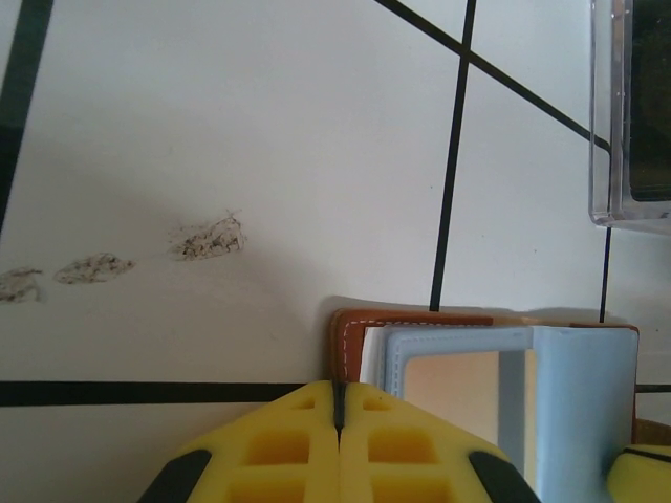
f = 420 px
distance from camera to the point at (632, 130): 167 mm.
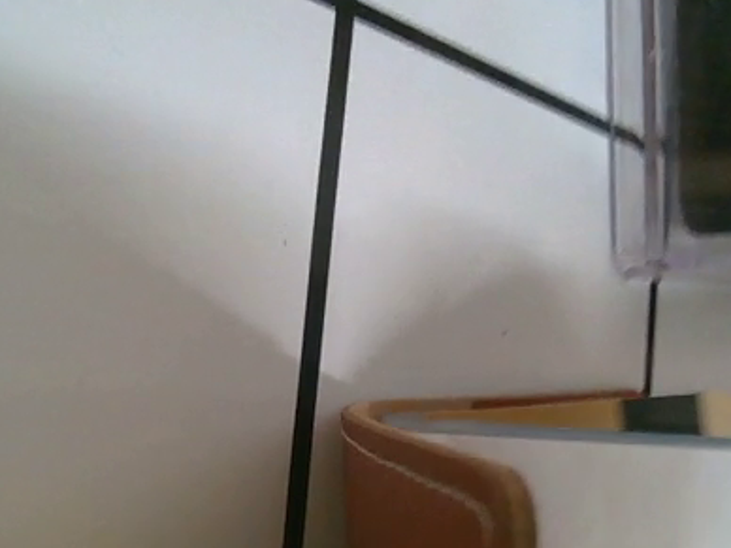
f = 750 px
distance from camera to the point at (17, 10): 101 mm.
